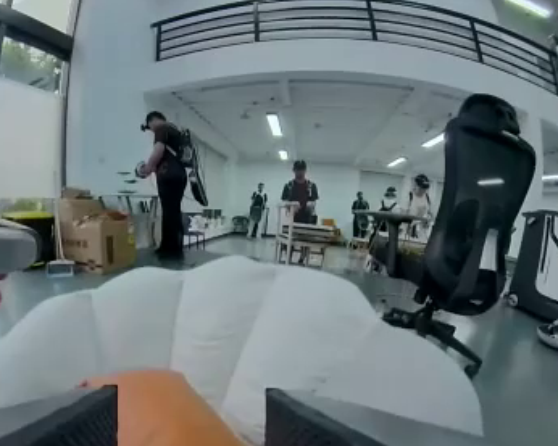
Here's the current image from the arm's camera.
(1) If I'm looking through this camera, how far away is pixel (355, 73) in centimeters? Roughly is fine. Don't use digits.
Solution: Two hundred eighty-three centimetres
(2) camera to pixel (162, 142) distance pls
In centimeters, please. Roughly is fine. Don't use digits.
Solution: Two hundred eighteen centimetres
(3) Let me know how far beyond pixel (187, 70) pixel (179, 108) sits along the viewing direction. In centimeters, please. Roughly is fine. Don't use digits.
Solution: One hundred seven centimetres
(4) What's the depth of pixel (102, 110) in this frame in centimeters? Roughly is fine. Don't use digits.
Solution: Two hundred twenty-nine centimetres
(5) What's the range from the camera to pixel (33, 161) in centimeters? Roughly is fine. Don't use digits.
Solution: One hundred sixty-seven centimetres
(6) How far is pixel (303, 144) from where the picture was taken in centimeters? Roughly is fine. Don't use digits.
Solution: Six hundred eighteen centimetres
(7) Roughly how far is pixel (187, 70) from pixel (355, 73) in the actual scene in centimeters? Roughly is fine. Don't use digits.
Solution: Two hundred five centimetres
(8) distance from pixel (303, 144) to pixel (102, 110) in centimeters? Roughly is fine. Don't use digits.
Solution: Four hundred sixty-eight centimetres
